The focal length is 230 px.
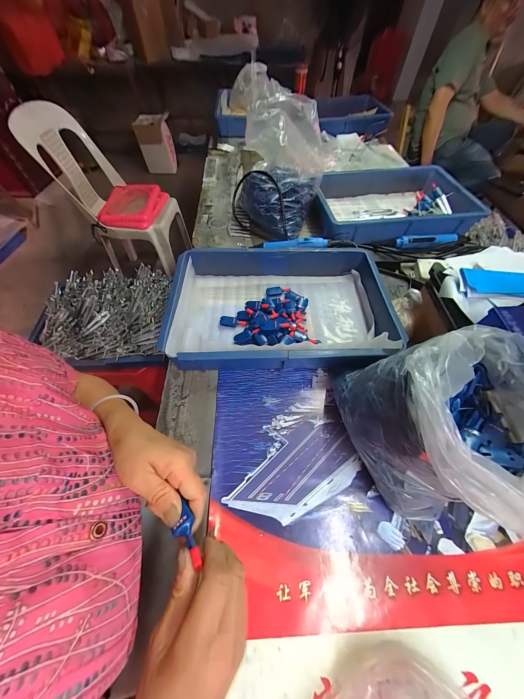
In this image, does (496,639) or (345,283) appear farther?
(345,283)

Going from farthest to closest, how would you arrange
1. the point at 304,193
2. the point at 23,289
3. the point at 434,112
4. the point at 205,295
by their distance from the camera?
1. the point at 23,289
2. the point at 434,112
3. the point at 304,193
4. the point at 205,295

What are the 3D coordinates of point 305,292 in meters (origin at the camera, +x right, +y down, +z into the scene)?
(0.105, -0.138, 0.548)

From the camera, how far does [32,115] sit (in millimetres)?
883

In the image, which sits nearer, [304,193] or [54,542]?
[54,542]

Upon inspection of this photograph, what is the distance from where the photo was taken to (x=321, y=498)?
1.119 ft

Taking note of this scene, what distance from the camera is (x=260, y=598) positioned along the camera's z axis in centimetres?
28.5

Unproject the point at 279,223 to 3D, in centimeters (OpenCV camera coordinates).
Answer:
(4.7, -34.4, 62.2)

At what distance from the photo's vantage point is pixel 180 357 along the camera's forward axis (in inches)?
14.70

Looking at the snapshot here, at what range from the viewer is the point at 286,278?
1.844ft

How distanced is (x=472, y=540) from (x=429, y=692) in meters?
0.172

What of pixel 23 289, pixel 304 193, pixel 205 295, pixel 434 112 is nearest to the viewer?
pixel 205 295

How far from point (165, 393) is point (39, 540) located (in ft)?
0.818

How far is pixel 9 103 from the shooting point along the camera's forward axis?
1598 mm

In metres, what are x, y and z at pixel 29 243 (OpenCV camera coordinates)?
(-1.657, -0.757, 1.628)

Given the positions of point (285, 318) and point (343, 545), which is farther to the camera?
point (285, 318)

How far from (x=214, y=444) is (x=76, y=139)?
5.345ft

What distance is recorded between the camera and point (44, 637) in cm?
15.7

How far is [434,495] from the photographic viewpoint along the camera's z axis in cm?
27.1

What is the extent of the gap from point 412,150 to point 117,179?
176.4 cm

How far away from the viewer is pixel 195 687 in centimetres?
14.3

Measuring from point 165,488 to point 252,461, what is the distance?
16.7 centimetres

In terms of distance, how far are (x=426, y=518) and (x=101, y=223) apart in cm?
150.2
